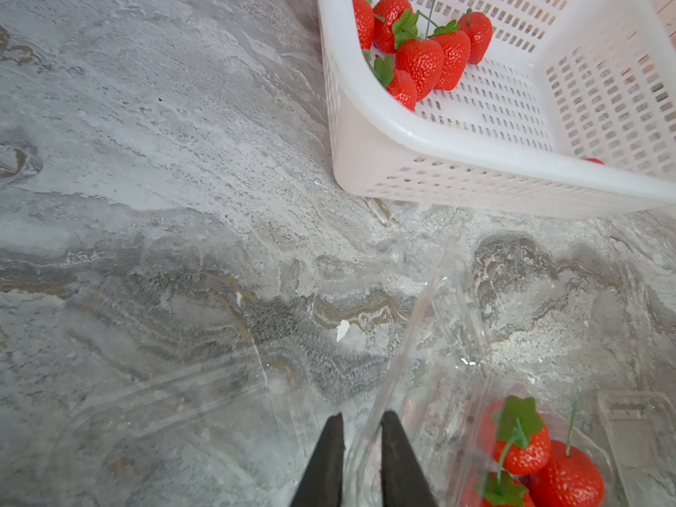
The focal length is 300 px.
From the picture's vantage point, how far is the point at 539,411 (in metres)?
0.21

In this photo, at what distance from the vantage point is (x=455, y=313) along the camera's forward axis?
0.21 meters

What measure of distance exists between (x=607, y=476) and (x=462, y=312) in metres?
0.17

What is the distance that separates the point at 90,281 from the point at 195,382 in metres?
0.07

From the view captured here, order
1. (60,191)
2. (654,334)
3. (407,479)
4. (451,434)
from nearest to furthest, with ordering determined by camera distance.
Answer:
1. (407,479)
2. (60,191)
3. (451,434)
4. (654,334)

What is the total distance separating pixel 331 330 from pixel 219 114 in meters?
0.15

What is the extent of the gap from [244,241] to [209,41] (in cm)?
13.8

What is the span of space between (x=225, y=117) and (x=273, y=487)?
0.651 ft

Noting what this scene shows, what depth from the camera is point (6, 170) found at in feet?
0.51

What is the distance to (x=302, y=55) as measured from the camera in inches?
9.46

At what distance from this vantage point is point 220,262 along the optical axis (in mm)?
173

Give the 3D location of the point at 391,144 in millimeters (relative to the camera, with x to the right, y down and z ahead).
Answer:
(24, -45, 133)

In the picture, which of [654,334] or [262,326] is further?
[654,334]

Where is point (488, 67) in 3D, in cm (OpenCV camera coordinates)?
(15.8, -18.2, 30.5)

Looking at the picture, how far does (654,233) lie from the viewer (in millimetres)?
352

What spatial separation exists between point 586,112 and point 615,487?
0.31 m

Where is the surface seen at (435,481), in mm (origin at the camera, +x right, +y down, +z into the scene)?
(58, 126, 175)

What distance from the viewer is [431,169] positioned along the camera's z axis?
0.505ft

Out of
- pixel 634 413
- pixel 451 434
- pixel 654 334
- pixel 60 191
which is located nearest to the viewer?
pixel 60 191

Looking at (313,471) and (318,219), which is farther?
(318,219)

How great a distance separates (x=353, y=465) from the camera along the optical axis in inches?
6.45

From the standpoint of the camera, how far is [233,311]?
0.17 meters

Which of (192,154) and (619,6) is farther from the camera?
(619,6)
